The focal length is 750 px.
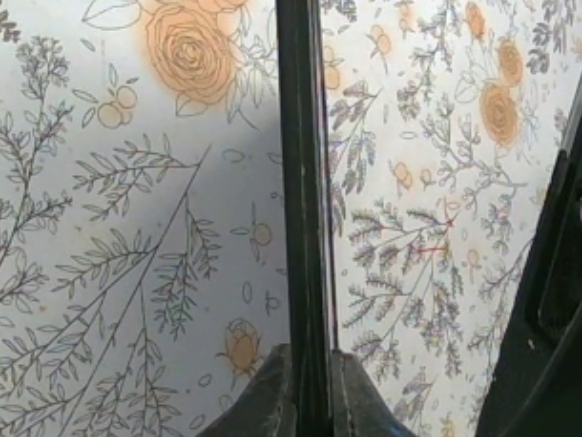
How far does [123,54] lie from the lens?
0.910 feet

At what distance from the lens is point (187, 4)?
301 mm

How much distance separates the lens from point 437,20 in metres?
0.418

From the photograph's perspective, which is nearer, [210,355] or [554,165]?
[210,355]

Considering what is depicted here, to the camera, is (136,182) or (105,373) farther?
(136,182)

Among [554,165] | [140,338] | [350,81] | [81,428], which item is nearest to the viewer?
[81,428]

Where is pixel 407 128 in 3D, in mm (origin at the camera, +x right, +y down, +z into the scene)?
(59, -45, 383)

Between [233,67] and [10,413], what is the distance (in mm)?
159

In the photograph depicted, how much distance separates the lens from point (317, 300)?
0.351 ft

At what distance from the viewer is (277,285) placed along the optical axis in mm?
307

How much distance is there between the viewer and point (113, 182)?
265mm

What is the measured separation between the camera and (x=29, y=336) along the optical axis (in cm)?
23.6

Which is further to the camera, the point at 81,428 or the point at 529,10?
the point at 529,10

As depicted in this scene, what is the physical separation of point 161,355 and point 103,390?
2.5 cm

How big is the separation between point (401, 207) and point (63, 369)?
0.622 ft

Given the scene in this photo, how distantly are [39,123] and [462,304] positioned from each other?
0.235 meters

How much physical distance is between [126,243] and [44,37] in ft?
0.242

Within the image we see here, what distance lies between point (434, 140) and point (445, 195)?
0.030 m

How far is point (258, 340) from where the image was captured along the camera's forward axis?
0.969 feet

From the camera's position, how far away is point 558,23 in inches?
20.34

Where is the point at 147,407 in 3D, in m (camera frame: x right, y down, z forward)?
(-0.050, 0.066, 0.258)

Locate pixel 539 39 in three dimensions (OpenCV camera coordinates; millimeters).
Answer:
(164, -118, 495)

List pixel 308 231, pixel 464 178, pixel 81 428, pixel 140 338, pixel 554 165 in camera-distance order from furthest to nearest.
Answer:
pixel 554 165
pixel 464 178
pixel 140 338
pixel 81 428
pixel 308 231
